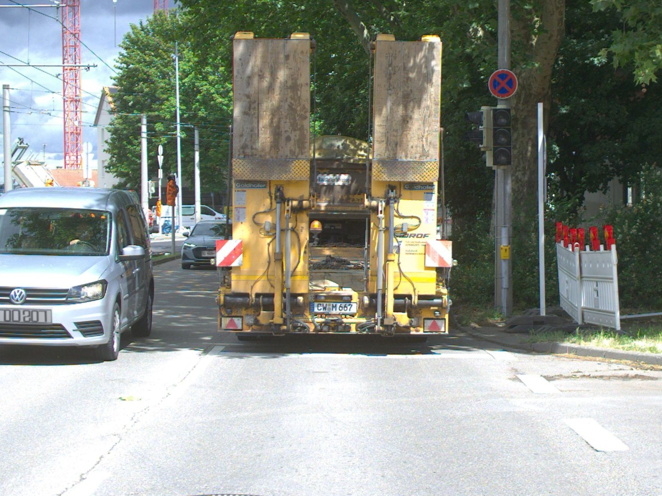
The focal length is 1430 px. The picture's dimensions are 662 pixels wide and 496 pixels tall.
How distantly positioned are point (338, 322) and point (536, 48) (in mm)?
7604

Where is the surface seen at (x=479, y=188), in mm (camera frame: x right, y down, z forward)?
(2817, -1135, 27081)

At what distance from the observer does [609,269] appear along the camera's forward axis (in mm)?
17471

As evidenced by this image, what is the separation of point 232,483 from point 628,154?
58.2 feet

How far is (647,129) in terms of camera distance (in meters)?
24.1

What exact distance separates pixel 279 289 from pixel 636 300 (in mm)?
7449

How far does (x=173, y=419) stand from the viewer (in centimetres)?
1053

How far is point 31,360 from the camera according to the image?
14432 millimetres

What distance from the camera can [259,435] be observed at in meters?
9.90

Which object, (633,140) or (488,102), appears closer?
(488,102)

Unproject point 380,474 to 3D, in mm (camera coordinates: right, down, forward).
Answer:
(294, 1342, 8523)

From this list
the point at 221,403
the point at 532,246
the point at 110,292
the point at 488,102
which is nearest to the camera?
the point at 221,403

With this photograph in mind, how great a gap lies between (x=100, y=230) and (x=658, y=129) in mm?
11038

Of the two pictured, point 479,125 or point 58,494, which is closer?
point 58,494

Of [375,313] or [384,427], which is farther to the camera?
[375,313]

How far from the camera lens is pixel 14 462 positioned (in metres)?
8.73

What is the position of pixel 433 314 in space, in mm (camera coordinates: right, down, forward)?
(1102, 709, 15311)

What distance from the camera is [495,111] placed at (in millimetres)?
23914

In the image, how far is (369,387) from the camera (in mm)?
12565

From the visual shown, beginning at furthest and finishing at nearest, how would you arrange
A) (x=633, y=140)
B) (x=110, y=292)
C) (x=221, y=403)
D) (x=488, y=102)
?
(x=633, y=140) > (x=488, y=102) > (x=110, y=292) > (x=221, y=403)

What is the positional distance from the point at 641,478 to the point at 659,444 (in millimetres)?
1240

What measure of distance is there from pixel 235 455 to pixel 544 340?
8.22 metres

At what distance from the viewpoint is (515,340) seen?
17.5 meters
